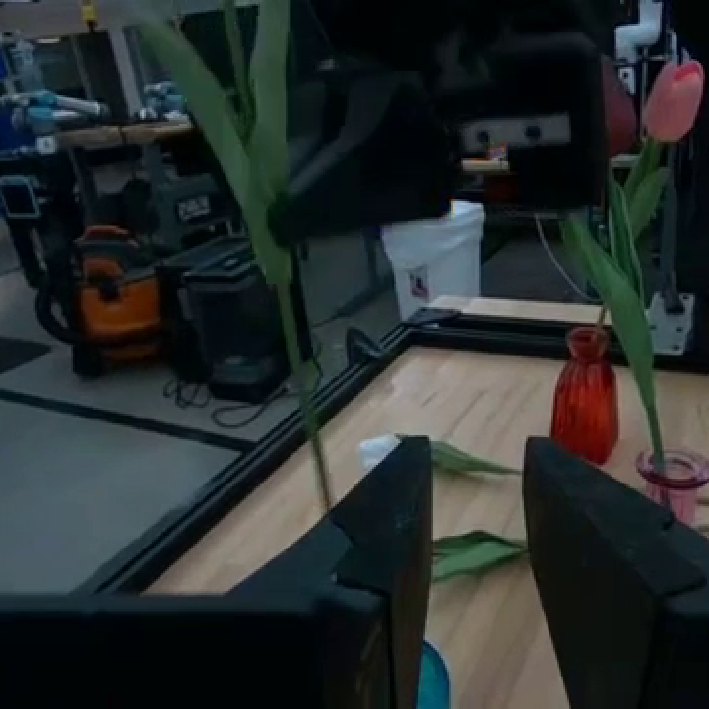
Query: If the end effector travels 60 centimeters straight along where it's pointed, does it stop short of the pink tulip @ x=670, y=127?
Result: no
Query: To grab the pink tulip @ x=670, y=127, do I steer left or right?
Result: right
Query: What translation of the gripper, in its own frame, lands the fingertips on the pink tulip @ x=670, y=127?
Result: 14.4 centimeters to the right, then 5.7 centimeters up, then 33.6 centimeters forward
